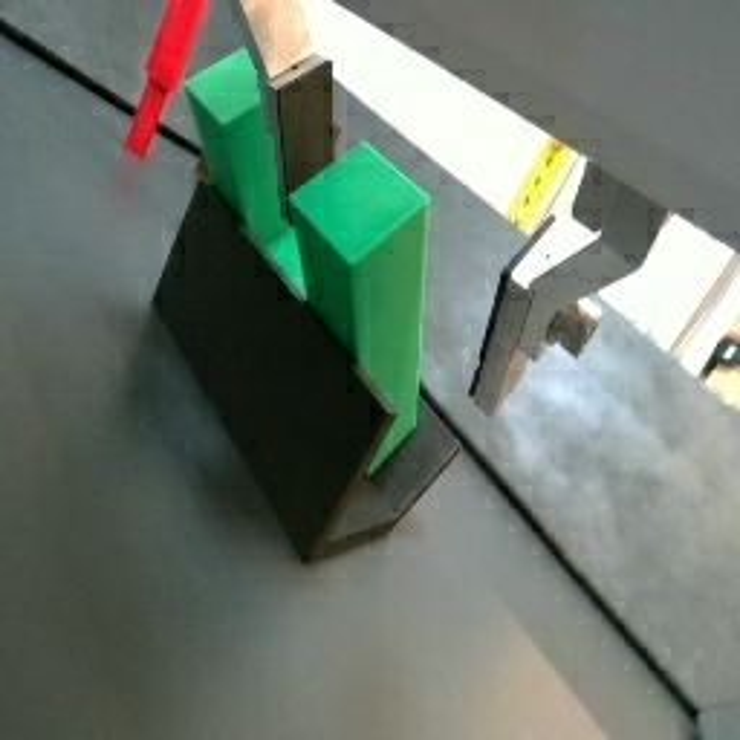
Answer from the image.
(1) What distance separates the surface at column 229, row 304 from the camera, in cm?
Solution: 17.6 centimeters
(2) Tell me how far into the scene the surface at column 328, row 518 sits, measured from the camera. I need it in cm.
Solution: 14.6 centimeters
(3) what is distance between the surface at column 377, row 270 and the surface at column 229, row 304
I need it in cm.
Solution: 7.2 centimeters
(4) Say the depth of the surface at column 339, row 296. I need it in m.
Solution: 0.136 meters
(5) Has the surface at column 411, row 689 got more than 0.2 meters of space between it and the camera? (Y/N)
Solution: N
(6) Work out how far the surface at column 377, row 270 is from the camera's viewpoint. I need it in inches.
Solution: 5.1 inches
